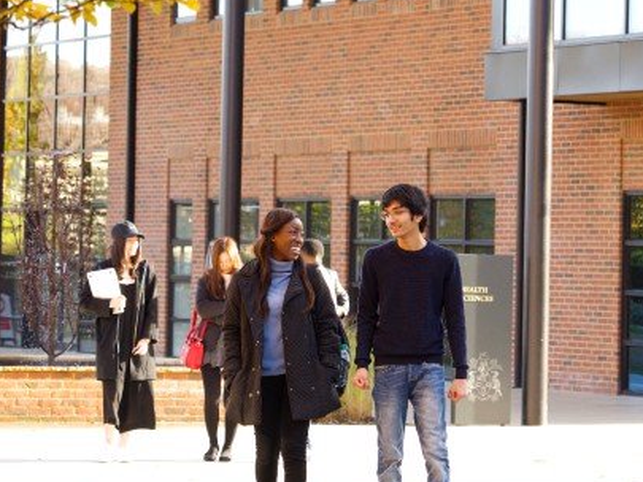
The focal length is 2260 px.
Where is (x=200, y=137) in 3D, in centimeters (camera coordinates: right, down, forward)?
(-180, -155, 3359)

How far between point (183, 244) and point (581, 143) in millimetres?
8836

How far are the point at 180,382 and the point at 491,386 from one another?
2.83 m

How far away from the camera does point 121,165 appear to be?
3594cm

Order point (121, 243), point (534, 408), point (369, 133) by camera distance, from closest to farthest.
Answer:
point (121, 243) < point (534, 408) < point (369, 133)

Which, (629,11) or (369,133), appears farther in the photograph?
(369,133)

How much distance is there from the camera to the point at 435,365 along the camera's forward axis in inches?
440

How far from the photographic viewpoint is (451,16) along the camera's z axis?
28.9 meters

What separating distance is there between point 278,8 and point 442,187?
459 cm

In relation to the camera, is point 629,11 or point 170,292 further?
point 170,292

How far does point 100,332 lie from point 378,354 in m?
5.20

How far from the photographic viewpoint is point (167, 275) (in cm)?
3434

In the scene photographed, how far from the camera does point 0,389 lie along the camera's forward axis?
64.3 ft

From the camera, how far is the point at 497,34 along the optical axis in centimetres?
2707

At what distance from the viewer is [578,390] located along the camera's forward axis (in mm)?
27299

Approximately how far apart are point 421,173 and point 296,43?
3.46 metres

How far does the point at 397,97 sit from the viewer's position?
29.8 m

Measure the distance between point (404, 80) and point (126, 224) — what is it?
44.7 ft

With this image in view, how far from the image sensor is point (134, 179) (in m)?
35.1

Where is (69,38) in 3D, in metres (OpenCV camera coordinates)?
(-4.24, -3.40, 37.77)

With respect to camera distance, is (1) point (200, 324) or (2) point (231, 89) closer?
(1) point (200, 324)

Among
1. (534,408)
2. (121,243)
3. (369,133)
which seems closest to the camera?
(121,243)

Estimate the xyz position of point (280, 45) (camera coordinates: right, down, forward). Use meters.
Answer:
(-0.59, -2.80, 32.22)
